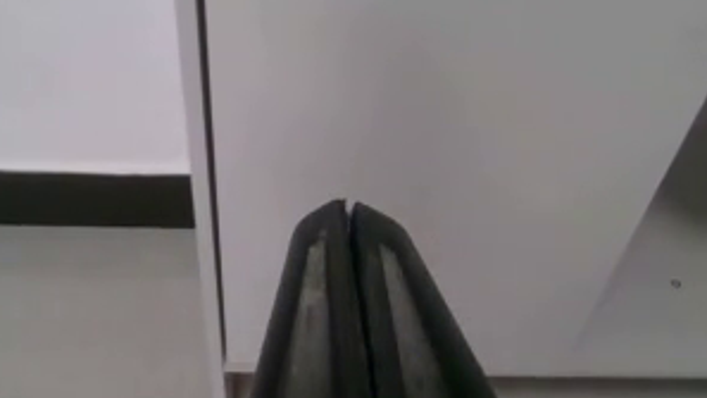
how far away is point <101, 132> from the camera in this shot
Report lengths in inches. around 25.3 inches
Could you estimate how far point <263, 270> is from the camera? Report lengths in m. around 0.409 meters
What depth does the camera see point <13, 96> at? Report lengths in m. around 0.612 meters
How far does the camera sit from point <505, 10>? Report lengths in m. around 0.316 meters
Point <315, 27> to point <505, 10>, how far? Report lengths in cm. around 7.5 centimeters
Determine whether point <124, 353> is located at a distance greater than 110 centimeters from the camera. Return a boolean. false
